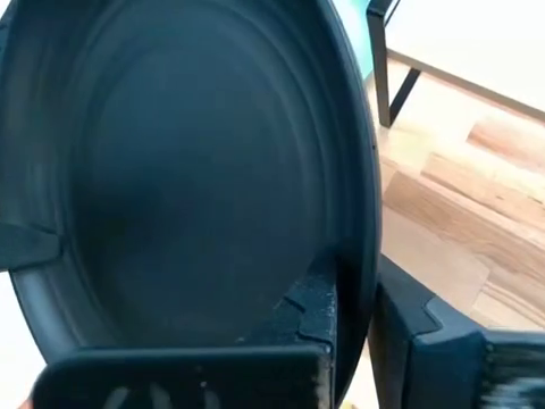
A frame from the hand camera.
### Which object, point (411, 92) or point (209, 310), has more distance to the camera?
point (411, 92)

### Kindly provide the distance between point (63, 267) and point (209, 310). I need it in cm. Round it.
9 cm

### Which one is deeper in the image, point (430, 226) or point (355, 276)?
point (430, 226)

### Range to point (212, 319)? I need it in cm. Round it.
15 cm

